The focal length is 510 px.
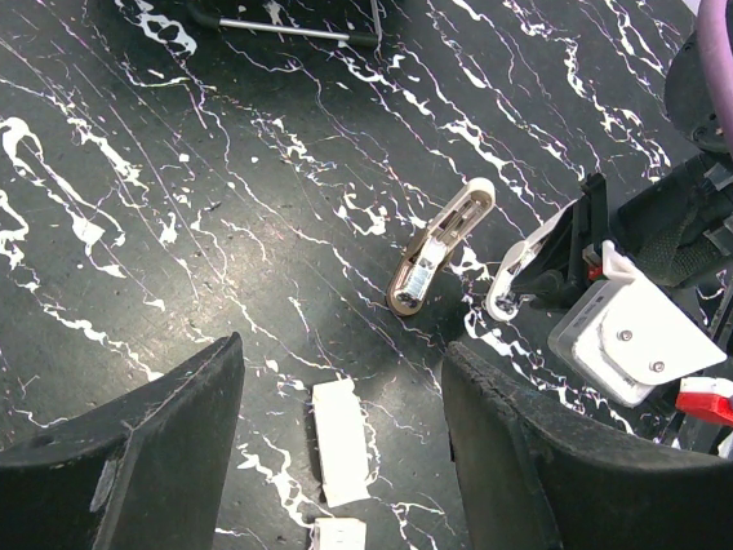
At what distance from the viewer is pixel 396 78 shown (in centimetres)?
43.1

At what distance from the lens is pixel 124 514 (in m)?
0.07

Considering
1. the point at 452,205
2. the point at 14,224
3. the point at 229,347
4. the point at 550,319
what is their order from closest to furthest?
the point at 229,347 < the point at 14,224 < the point at 452,205 < the point at 550,319

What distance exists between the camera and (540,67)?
0.50m

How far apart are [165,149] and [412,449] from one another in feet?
0.88

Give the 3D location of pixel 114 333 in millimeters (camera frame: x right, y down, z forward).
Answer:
(-153, 36, 299)

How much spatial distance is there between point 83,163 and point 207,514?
11.02 inches

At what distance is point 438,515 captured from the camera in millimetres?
352

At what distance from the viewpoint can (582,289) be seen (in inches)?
10.23

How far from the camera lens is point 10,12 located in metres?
0.32

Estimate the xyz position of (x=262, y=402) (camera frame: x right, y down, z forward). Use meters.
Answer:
(-0.068, 0.082, 0.324)

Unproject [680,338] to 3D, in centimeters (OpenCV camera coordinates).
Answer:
(12.8, 2.6, 21.0)

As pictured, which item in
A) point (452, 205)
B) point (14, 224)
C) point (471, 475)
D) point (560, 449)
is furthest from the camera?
point (452, 205)

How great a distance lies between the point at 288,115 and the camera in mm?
381

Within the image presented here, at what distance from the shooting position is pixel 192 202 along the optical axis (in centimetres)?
33.7

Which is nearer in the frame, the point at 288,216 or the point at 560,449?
the point at 560,449

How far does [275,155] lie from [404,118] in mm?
119

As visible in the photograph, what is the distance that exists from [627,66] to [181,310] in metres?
0.53

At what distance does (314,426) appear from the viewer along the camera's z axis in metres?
0.33

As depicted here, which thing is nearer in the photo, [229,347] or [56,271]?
[229,347]

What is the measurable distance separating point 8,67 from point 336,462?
0.33 meters

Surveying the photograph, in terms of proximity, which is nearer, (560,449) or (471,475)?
(560,449)

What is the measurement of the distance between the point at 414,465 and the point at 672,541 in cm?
32.3
